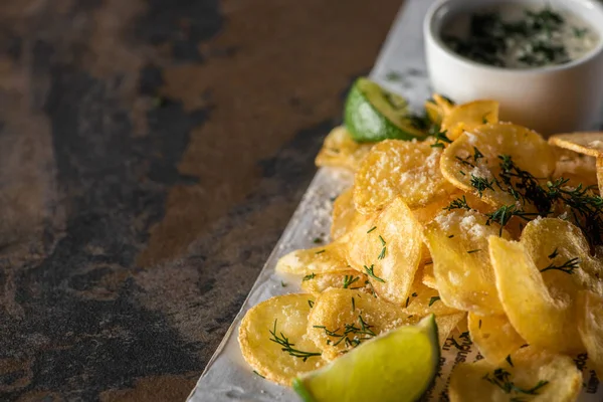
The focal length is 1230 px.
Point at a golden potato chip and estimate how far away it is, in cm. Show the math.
Pixel: (486, 161)
Endpoints: (441, 170), (551, 148)
Size in pixels = √((551 − 441)² + (170 − 148)²) = 112 px
Physical size ≈ 4.5 cm
Depth = focal length × physical size / size in pixels = 1230 × 4.5 / 112 = 49.4 cm
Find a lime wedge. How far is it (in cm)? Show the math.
Pixel: (378, 114)
Endpoints: (347, 98), (424, 137)
Size in pixels = √((424 − 347)² + (137 − 98)²) = 86 px
Physical size ≈ 3.9 cm
Depth = focal length × physical size / size in pixels = 1230 × 3.9 / 86 = 55.8 cm
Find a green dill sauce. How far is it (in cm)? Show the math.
Pixel: (520, 36)
Endpoints: (441, 36), (598, 38)
Size in pixels = √((598 − 441)² + (38 − 36)²) = 157 px
Physical size ≈ 7.3 cm
Depth = focal length × physical size / size in pixels = 1230 × 7.3 / 157 = 57.2 cm
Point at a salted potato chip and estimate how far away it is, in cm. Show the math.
Pixel: (533, 299)
Endpoints: (489, 237), (569, 352)
Size in pixels = √((569 − 489)² + (352 − 237)²) = 140 px
Physical size ≈ 5.0 cm
Depth = focal length × physical size / size in pixels = 1230 × 5.0 / 140 = 43.9 cm
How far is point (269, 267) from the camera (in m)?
0.51
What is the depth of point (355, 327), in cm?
45.6
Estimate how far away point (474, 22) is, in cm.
58.8
